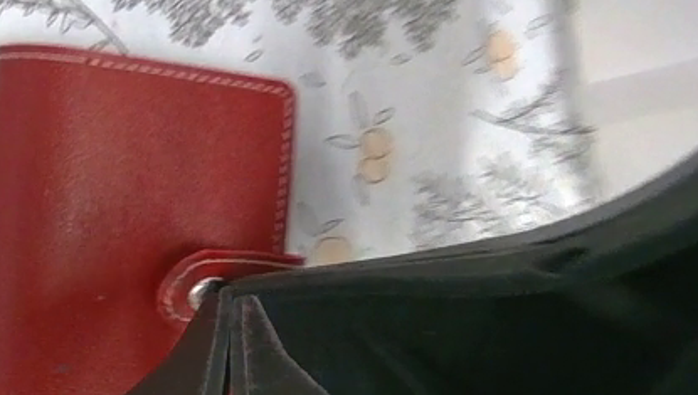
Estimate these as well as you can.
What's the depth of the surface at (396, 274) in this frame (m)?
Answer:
0.146
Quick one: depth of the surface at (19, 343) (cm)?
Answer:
14.9
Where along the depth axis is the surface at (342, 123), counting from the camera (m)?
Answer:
0.216
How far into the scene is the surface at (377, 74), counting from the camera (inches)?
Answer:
8.8
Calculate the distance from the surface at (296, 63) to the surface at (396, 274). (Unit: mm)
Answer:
87
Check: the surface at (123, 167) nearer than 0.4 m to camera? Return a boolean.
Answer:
true
